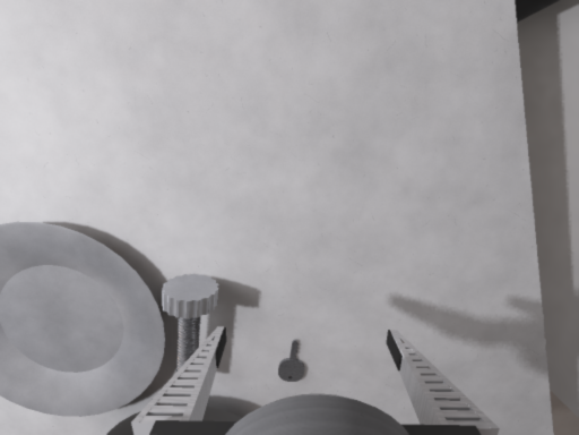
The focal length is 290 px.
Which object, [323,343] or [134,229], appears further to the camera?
[323,343]

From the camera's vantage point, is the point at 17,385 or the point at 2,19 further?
the point at 17,385

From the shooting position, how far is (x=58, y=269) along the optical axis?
0.272 meters

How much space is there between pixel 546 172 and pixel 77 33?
51.4 centimetres

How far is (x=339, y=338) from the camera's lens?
29.7 centimetres

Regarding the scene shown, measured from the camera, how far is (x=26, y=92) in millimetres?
235

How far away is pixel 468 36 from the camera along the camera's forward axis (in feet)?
0.736

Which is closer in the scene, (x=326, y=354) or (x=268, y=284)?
(x=268, y=284)

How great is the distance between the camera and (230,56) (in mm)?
228

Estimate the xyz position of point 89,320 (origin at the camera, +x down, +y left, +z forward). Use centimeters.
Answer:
(10.3, 20.1, 28.7)

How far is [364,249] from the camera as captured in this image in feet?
0.891

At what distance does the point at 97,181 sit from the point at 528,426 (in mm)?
528

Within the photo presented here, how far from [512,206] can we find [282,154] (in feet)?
0.707

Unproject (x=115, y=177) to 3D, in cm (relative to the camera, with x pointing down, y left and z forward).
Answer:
(-3.6, 15.4, 25.3)

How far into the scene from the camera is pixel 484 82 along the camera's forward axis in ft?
0.765

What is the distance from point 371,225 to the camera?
0.265 m

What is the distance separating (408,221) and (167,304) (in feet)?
0.737

